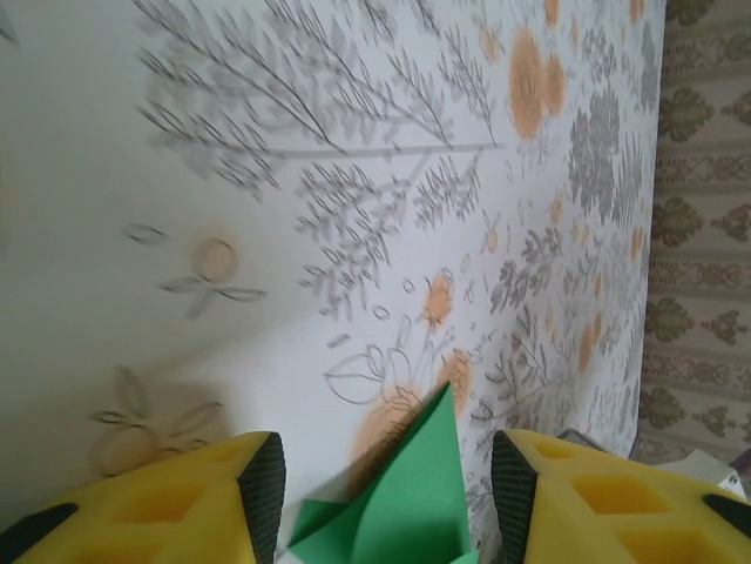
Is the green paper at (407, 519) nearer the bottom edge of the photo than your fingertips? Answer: yes
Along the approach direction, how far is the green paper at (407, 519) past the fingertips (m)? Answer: approximately 0.027 m
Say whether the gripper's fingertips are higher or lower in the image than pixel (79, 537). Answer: higher
